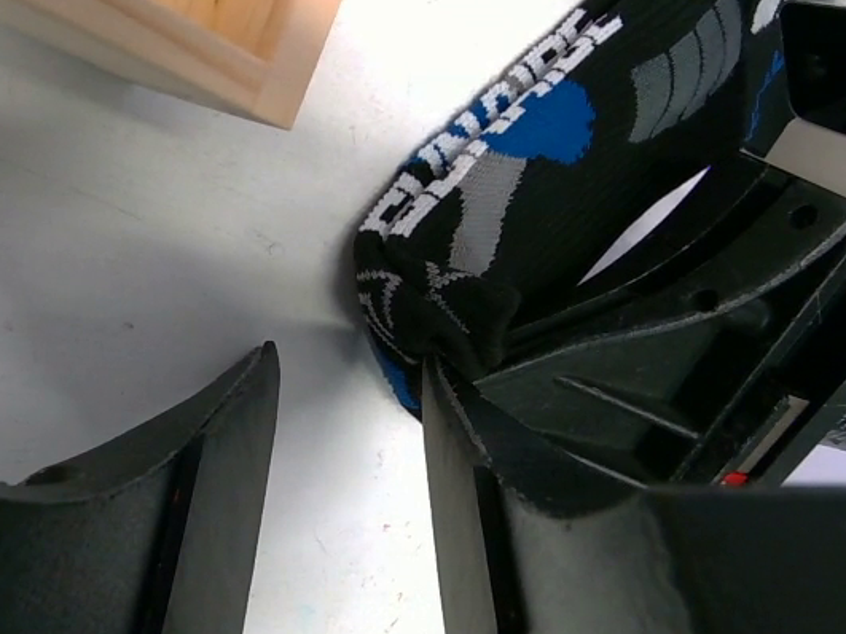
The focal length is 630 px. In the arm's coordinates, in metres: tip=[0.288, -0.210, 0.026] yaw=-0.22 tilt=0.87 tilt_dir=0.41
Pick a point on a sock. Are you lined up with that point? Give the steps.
Sock: pixel (639, 93)
Where the gripper would land if lowered vertically: (305, 338)
Gap right in the picture: about 0.117 m
Gap up in the picture: about 0.055 m
Picture right, in the arm's axes = (cos(yaw), sin(yaw)) = (cos(-0.22), sin(-0.22)) = (0.976, -0.218)
Picture up, in the arm's axes = (-sin(yaw), cos(yaw)) = (0.218, 0.976)
Move = gap right * picture right + gap up * picture up = 0.117 * (0.976, -0.218) + 0.055 * (0.218, 0.976) = (0.126, 0.028) m
Goal = tip + move = (0.288, -0.210) + (0.126, 0.028) = (0.414, -0.182) m
Length of the move = sqrt(0.126^2 + 0.028^2) = 0.129 m
Lined up (within 0.02 m)? 0.129 >= 0.02, so no
